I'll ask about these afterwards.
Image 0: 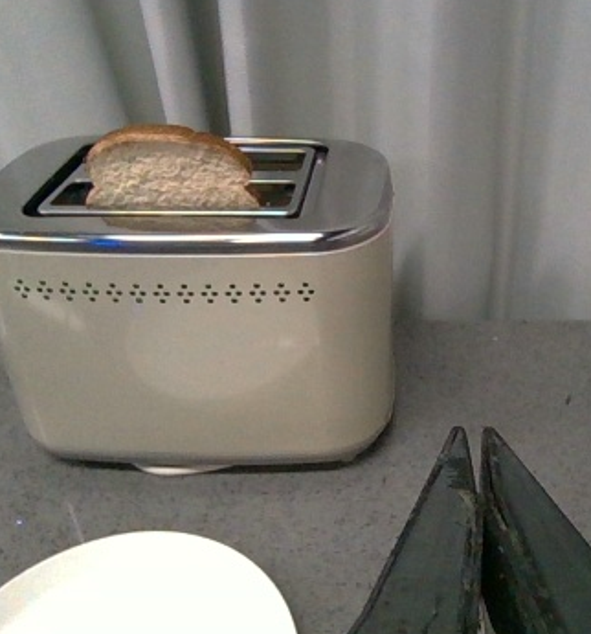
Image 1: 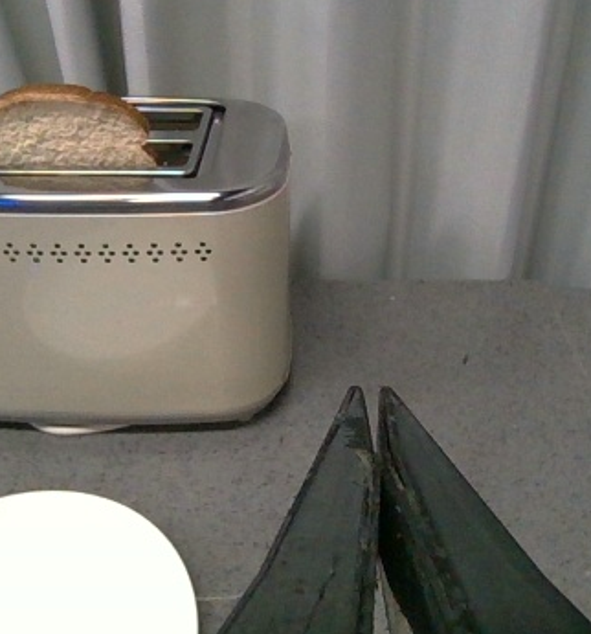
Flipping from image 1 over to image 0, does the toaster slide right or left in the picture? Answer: right
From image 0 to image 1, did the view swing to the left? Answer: no
